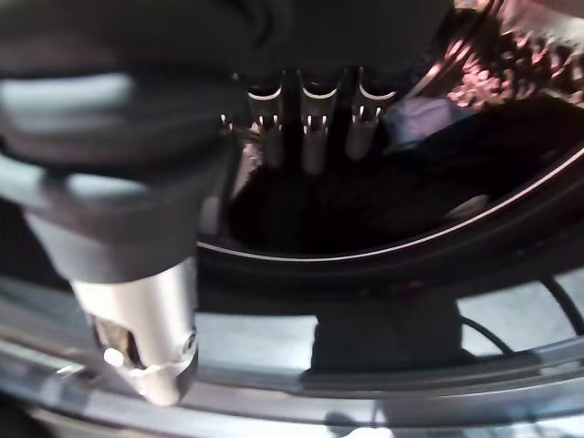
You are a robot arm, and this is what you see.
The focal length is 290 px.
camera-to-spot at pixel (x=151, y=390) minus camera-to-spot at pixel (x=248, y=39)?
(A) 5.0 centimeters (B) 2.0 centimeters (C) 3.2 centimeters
C
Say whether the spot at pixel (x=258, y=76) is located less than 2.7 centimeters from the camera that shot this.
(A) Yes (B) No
B
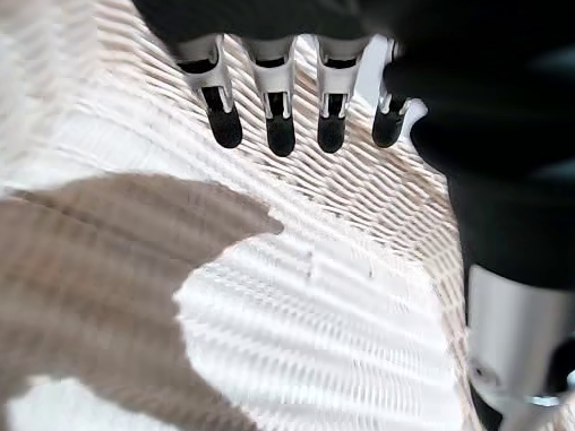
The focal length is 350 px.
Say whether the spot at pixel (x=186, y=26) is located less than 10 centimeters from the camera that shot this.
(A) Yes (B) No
A
